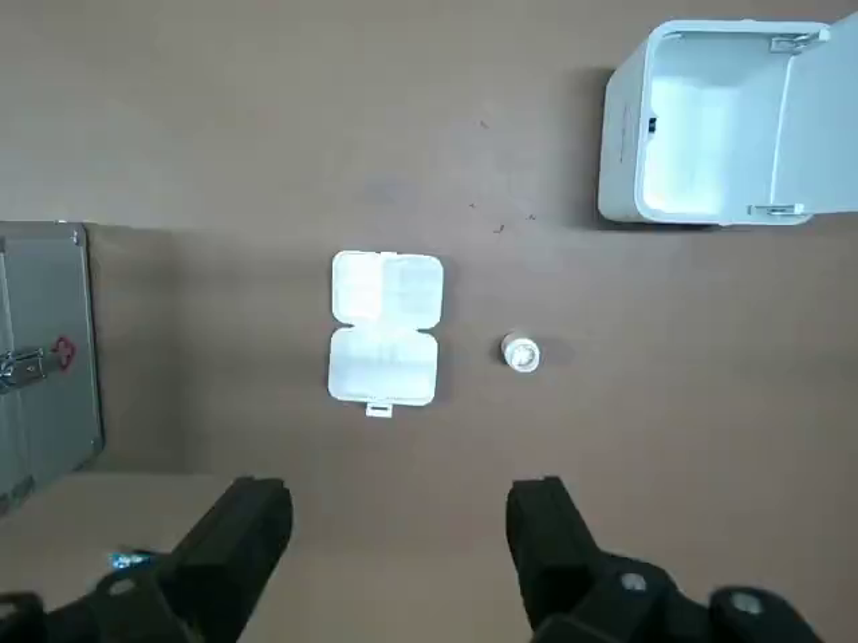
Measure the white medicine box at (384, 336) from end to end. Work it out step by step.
Physical size ≈ 16.4 cm
Opposite edges: (382, 415), (388, 252)
Apparent size = √((388 - 382)² + (415 - 252)²) = 163 px
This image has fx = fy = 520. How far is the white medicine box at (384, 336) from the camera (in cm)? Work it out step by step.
Depth = focal length × physical size / apparent size = 520 × 16.4 / 163 = 52.3 cm
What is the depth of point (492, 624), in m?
0.61
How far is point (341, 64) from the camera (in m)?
0.50
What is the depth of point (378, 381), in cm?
53.8
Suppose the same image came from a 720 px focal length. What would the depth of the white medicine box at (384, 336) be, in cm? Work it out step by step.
Depth = focal length × physical size / apparent size = 720 × 16.4 / 163 = 72.4 cm
